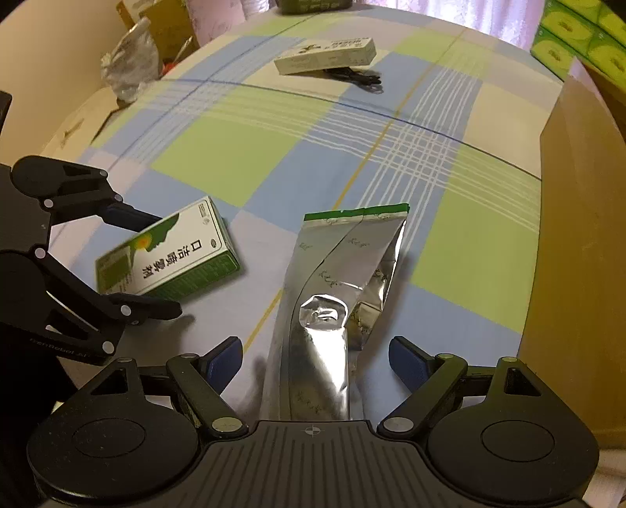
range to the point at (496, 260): 19.1cm
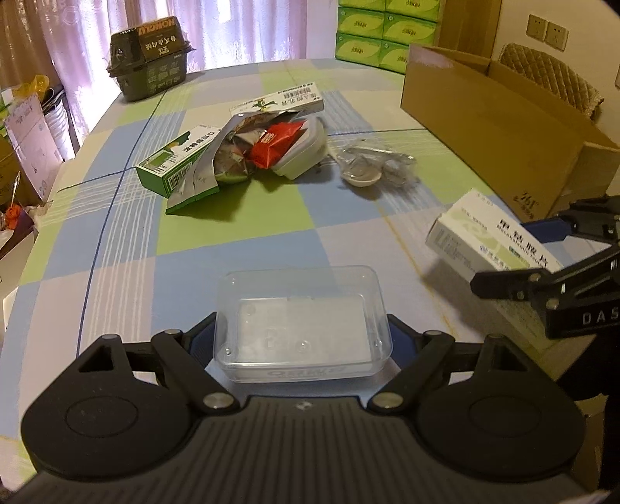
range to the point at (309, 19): 115.4cm
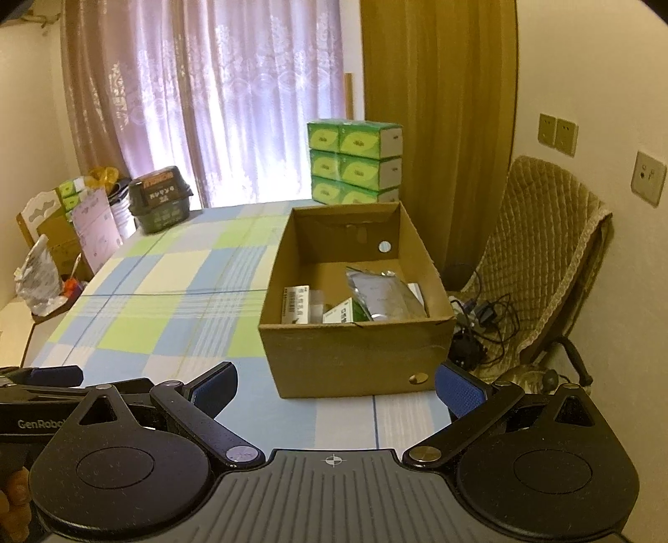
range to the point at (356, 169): 75.2cm
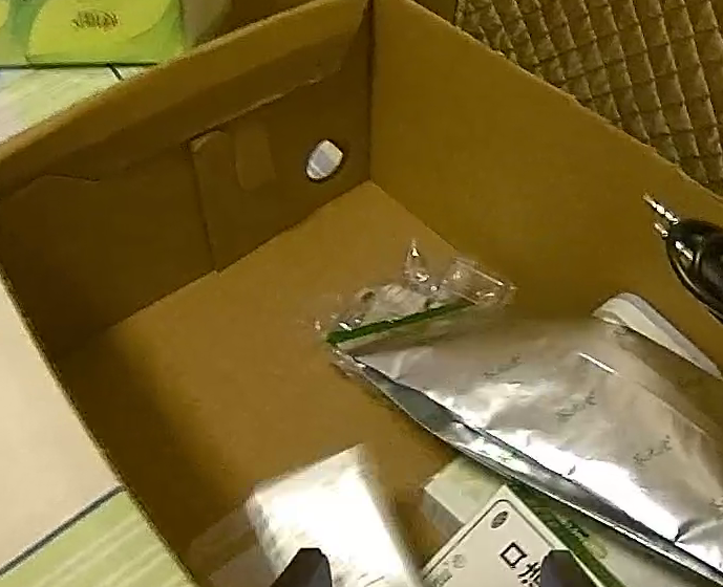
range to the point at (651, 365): 27.1cm
